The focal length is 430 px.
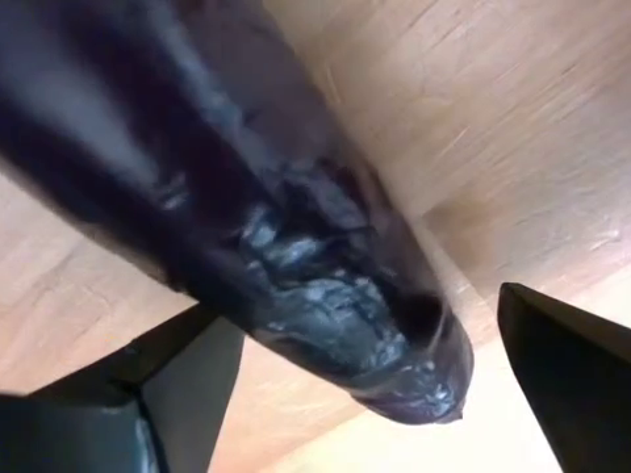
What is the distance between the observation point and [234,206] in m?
0.062

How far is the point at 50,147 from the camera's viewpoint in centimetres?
5.4

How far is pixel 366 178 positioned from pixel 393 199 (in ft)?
0.089

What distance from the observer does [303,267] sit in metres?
0.070

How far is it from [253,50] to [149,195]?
0.080ft

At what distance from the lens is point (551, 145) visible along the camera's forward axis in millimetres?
97

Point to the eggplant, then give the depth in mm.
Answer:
[287,250], 67 mm

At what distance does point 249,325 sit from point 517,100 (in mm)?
74

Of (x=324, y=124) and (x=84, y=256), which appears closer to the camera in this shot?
(x=324, y=124)

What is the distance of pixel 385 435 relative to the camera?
0.144 metres

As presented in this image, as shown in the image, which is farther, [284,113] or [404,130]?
[404,130]

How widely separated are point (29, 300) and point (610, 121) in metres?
0.149

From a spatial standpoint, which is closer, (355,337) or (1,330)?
(355,337)

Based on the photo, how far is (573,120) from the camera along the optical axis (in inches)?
3.72

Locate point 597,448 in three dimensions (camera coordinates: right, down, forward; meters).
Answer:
(0.048, 0.036, 0.071)

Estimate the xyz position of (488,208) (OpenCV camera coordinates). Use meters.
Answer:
(0.043, -0.007, 0.105)

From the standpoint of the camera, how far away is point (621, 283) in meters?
0.118

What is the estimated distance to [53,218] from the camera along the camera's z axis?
10.2cm
